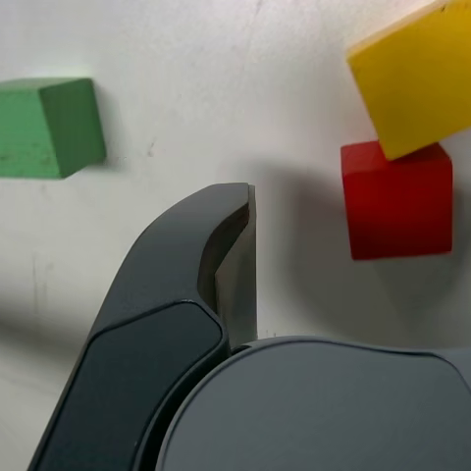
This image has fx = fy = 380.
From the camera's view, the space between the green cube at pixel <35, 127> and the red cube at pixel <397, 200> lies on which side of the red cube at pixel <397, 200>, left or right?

Left

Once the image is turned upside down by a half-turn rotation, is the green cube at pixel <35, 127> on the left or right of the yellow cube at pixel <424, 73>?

Right

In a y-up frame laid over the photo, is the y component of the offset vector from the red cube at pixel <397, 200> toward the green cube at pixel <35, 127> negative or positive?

Positive

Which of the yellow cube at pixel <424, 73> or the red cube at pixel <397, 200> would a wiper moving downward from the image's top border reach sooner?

The yellow cube

